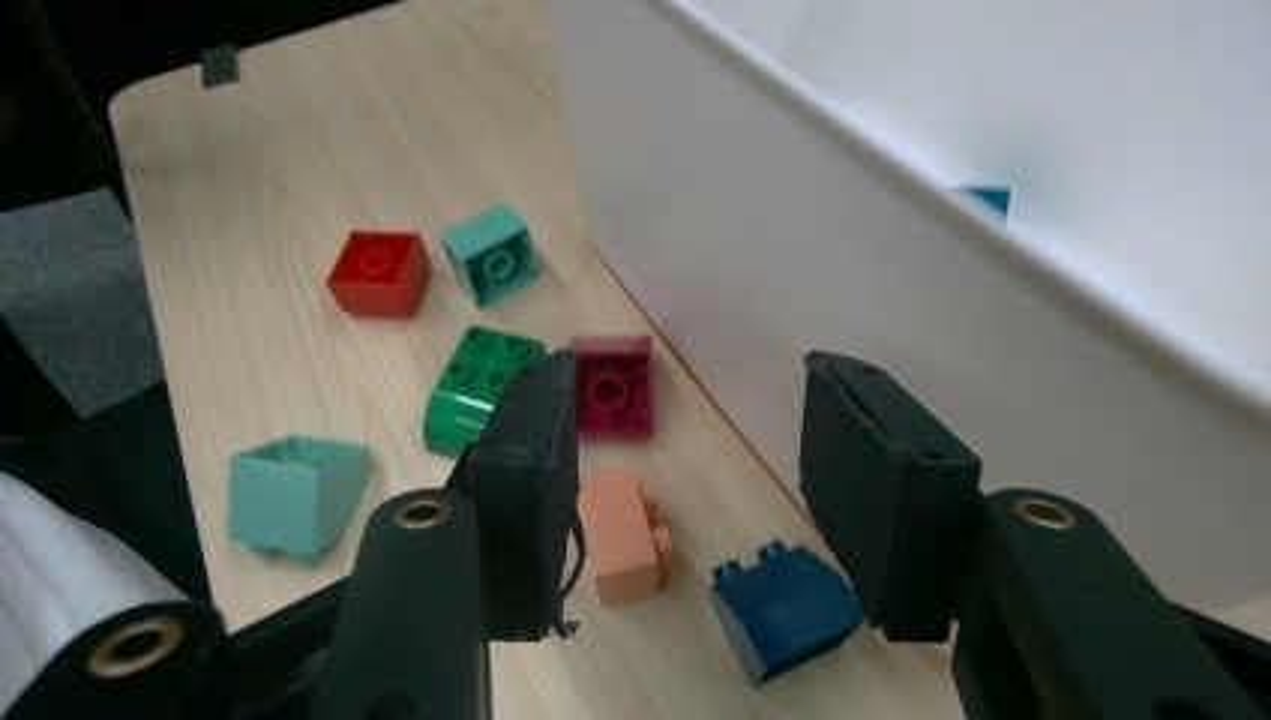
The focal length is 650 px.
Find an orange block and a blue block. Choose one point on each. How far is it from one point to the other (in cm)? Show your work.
Orange block: at (622, 538), depth ≈ 18.8 cm
Blue block: at (780, 610), depth ≈ 17.5 cm
Difference in the image plane ≈ 4.6 cm
Depth difference = 18.8 - 17.5 = 1.3 cm
Total distance = √(difference in the image plane² + depth difference²) = √(4.6² + 1.3²) = 4.8 cm
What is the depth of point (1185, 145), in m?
0.22
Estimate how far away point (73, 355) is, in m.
1.07
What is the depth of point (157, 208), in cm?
33.1
